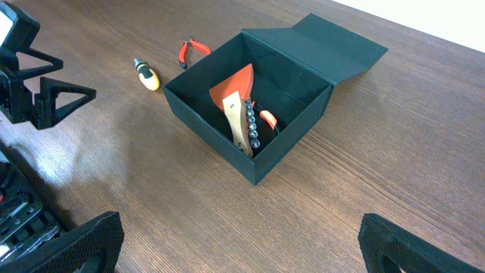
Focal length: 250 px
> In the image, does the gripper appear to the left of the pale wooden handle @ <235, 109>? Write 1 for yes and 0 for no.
0
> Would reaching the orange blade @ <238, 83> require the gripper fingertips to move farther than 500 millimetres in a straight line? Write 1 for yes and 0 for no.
0
